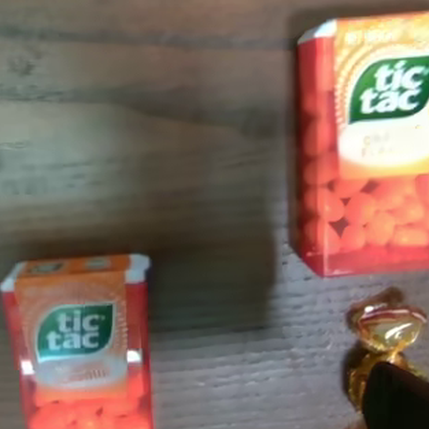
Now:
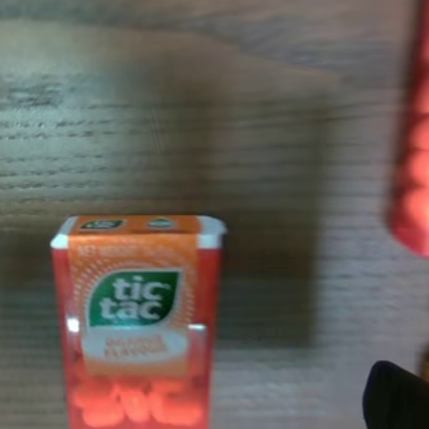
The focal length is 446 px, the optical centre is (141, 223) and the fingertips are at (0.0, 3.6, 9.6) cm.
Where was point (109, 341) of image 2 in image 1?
[58, 370]
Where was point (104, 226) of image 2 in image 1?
[47, 269]
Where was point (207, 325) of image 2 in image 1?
[143, 349]
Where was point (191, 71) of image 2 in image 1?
[111, 134]
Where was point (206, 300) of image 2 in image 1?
[139, 328]
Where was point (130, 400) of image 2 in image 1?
[84, 423]
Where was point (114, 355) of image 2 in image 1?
[64, 382]
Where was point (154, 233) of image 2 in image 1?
[88, 273]
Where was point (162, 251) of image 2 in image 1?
[95, 288]
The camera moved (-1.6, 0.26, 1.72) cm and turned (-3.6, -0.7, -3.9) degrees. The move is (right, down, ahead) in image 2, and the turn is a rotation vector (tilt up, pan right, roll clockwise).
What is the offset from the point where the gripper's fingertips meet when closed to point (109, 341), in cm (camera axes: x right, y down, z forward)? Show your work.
In image 1: (58, 370)
Lens distortion: small
Corrected for the turn = (58, 370) rotated by (3.6, 0.7, 3.9) degrees = (56, 334)
Shift in x = 56 − 109 = -53 px
Pixels from centre = 56 − 141 = -85 px
Depth = (focal length × move right − pixels from centre × move ahead) ÷ shift = (446 × (-1.6) − (-85) × 1.72) ÷ (-53) = (-713.6 − (-146.2)) ÷ (-53) = -567.4 ÷ (-53) = 10.7 cm
Right of the camera = (x − centre x) × depth ÷ focal length = (109 − 141) × 10.7 ÷ 446 = -0.8 cm
Down from the camera = (y − centre y) × depth ÷ focal length = (341 − 223) × 10.7 ÷ 446 = 2.8 cm
Offset = (right, down, depth) − fingertips = (-0.8, 2.8, 10.7) − (0.0, 3.6, 9.6) = (-0.8, -0.8, 1.1) cm
Is that point where the fingertips would close? maybe
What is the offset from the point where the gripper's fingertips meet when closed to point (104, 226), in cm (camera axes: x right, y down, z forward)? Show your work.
In image 1: (47, 269)
Lens distortion: small
Corrected for the turn = (47, 269) rotated by (3.6, 0.7, 3.9) degrees = (51, 235)
Shift in x = 51 − 104 = -53 px
Pixels from centre = 51 − 141 = -90 px
Depth = (focal length × move right − pixels from centre × move ahead) ÷ shift = (446 × (-1.6) − (-90) × 1.72) ÷ (-53) = (-713.6 − (-154.8)) ÷ (-53) = -558.8 ÷ (-53) = 10.5 cm
Right of the camera = (x − centre x) × depth ÷ focal length = (104 − 141) × 10.5 ÷ 446 = -0.9 cm
Down from the camera = (y − centre y) × depth ÷ focal length = (226 − 223) × 10.5 ÷ 446 = 0.1 cm
Offset = (right, down, depth) − fingertips = (-0.9, 0.1, 10.5) − (0.0, 3.6, 9.6) = (-0.9, -3.5, 0.9) cm
Is that point where the fingertips would close? no
